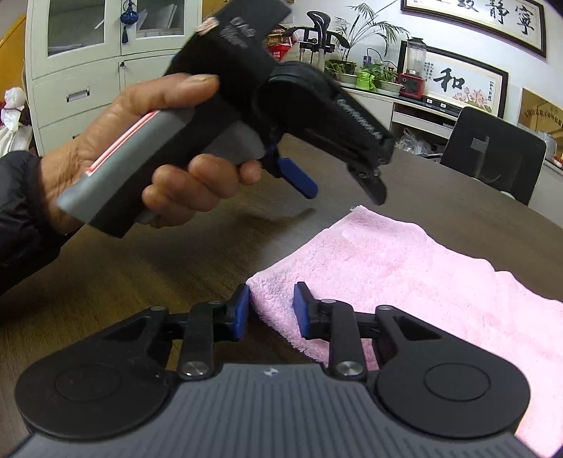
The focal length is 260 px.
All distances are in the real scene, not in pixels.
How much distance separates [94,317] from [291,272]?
145 millimetres

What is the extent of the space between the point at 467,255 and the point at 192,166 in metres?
0.266

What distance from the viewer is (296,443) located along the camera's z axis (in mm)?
36

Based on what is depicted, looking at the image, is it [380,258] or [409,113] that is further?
[409,113]

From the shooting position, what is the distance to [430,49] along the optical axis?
126.8cm

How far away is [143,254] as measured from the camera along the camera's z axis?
207 mm

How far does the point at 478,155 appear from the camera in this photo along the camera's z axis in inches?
31.00

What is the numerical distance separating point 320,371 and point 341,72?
1.752 metres

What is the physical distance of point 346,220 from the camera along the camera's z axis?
9.21 inches

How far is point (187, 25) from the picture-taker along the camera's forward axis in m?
0.882

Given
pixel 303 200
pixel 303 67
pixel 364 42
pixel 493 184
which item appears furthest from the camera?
pixel 364 42

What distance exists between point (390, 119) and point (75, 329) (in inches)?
60.99

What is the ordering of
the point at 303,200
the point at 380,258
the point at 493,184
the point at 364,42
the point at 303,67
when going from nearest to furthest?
the point at 303,67 → the point at 380,258 → the point at 303,200 → the point at 493,184 → the point at 364,42

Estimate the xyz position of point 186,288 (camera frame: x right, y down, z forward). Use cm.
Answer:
(-6.2, 4.1, 18.1)

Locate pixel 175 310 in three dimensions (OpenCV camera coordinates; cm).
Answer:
(-6.5, 5.3, 16.4)

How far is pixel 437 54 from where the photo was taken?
4.109 feet

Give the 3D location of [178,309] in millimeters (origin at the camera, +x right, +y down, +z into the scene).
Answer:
(-64, 53, 165)

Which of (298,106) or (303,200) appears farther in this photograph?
(303,200)

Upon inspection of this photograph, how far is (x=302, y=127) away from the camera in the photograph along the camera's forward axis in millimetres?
154

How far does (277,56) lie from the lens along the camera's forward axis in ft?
5.780

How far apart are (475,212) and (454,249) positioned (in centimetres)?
13.2

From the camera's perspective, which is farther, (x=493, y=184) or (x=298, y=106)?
(x=493, y=184)

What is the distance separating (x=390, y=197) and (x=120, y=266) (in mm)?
310
